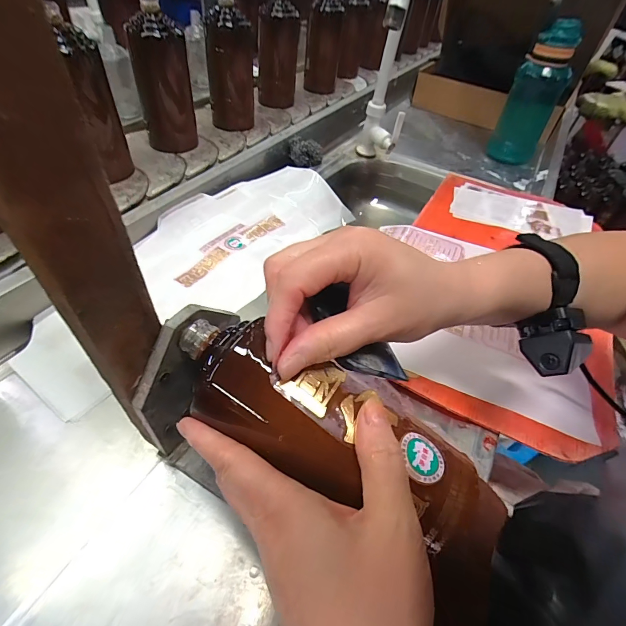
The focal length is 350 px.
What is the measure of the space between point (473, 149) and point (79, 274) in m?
0.84

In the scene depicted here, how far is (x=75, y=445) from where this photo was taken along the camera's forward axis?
29.3 centimetres

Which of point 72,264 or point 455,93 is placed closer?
point 72,264

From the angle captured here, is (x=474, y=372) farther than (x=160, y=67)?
No

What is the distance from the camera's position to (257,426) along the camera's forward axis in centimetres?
19.9

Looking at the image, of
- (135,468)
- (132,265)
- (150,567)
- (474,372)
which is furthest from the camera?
(474,372)

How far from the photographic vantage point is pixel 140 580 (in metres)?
0.24

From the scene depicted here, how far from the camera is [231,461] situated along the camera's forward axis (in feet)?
0.59

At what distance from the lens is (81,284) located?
0.16 m

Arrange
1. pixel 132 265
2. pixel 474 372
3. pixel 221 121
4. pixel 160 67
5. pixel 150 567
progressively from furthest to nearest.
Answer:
pixel 221 121
pixel 160 67
pixel 474 372
pixel 150 567
pixel 132 265

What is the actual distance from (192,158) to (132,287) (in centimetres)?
46.2

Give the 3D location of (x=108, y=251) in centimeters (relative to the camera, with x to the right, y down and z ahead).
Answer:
(-9.6, -2.9, 16.6)

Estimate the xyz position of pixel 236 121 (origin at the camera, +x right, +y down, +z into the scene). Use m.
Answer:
(-0.146, -0.366, 0.674)

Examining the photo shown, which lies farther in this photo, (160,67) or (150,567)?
(160,67)

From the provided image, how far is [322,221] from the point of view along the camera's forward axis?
556 mm

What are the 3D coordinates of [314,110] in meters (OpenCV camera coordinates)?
(0.004, -0.441, 0.770)

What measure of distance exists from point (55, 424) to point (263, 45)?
733 mm

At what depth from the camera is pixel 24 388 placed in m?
0.32

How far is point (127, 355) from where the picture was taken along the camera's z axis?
20.7cm

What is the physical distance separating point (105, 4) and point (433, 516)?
0.97 metres

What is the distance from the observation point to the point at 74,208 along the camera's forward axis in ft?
0.48

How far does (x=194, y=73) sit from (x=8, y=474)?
777mm

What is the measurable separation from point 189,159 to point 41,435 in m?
0.45
